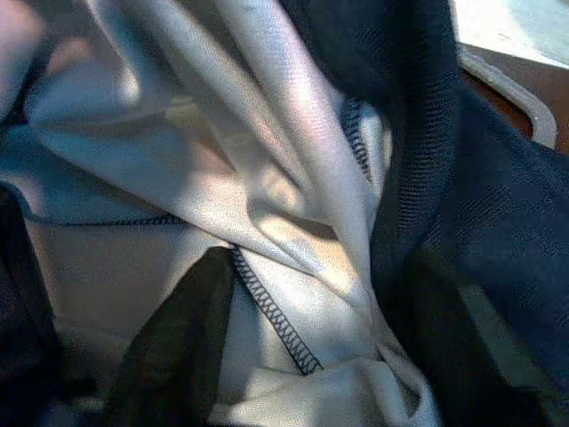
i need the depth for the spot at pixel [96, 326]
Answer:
0.097m
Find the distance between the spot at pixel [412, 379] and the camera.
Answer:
0.084m
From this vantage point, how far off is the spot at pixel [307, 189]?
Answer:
0.090m
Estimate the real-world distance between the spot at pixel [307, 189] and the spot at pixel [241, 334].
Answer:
0.041m
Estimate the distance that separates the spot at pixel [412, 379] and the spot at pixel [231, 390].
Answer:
0.047m
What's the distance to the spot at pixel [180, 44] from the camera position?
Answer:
0.074m
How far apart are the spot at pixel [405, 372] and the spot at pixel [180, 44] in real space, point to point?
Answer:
0.087m
